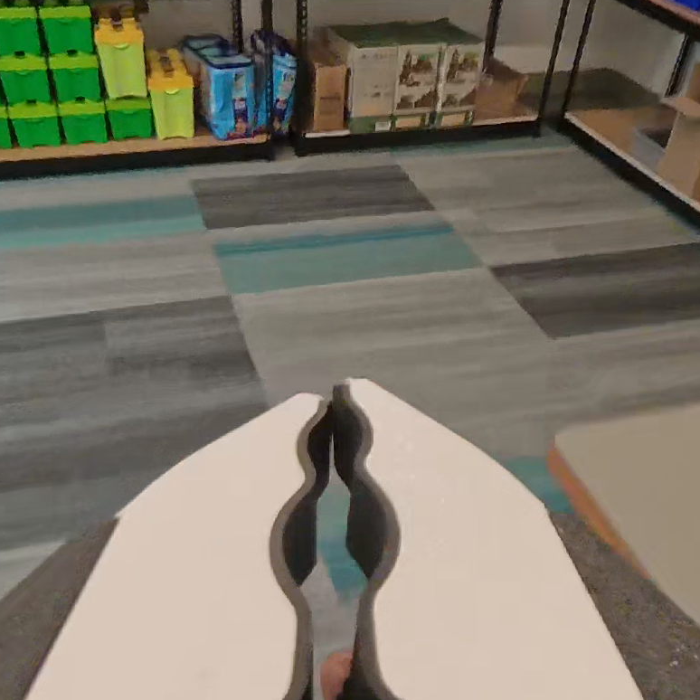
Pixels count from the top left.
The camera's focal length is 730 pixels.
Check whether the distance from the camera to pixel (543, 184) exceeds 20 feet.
No
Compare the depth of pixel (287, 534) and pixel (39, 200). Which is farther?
Between pixel (287, 534) and pixel (39, 200), the one lying at greater depth is pixel (39, 200).
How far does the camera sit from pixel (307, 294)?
The range from the camera to pixel (307, 294) is 8.1 feet.
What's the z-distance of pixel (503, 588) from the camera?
Relative to the camera, pixel (503, 588) sits at a depth of 0.3 feet.
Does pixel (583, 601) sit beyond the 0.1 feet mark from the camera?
Yes
